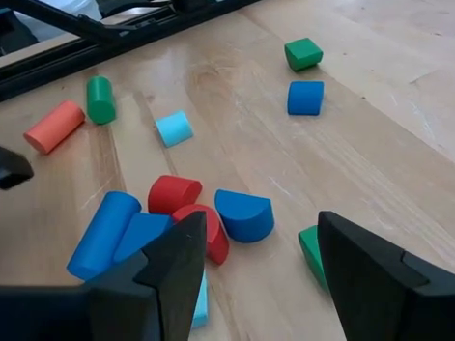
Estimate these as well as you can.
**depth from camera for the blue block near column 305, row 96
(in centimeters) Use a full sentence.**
Measured from the camera, the blue block near column 305, row 96 is 28.9 cm away.

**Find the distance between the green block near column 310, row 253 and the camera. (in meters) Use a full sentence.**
The depth of the green block near column 310, row 253 is 0.185 m.

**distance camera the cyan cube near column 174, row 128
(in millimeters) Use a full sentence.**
The estimated depth of the cyan cube near column 174, row 128 from the camera is 303 mm.

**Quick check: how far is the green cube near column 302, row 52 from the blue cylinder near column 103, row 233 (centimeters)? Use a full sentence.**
Taking depth into account, the green cube near column 302, row 52 and the blue cylinder near column 103, row 233 are 26.3 cm apart.

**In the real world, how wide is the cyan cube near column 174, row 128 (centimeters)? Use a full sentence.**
The estimated width of the cyan cube near column 174, row 128 is 3.2 cm.

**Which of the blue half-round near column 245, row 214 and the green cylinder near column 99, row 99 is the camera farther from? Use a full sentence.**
In terms of distance to the camera, between the blue half-round near column 245, row 214 and the green cylinder near column 99, row 99 the larger belongs to the green cylinder.

